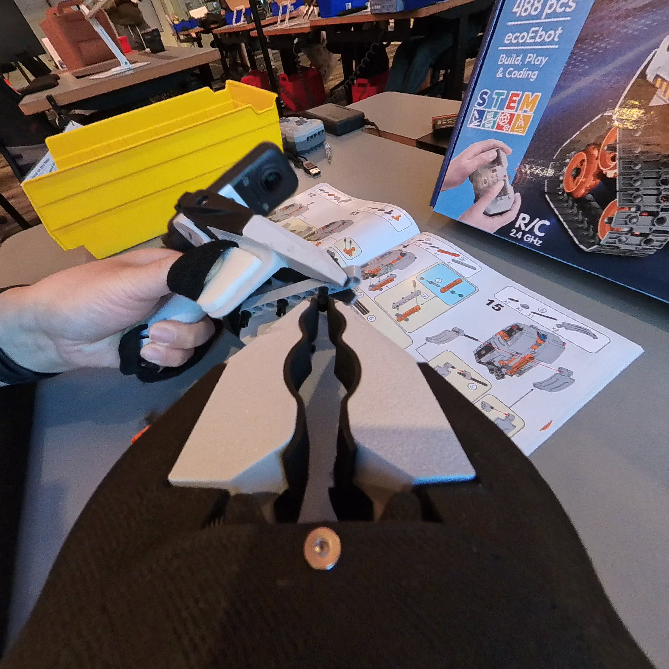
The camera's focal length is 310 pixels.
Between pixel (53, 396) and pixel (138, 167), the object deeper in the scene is pixel (138, 167).
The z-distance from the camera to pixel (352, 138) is 0.511 m.
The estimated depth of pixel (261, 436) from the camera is 0.073 m.
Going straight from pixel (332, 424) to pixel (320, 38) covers 3.419 m.
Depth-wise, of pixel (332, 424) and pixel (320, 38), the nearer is pixel (332, 424).
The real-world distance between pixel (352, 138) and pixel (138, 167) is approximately 0.331 m.
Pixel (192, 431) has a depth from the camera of 0.074 m.
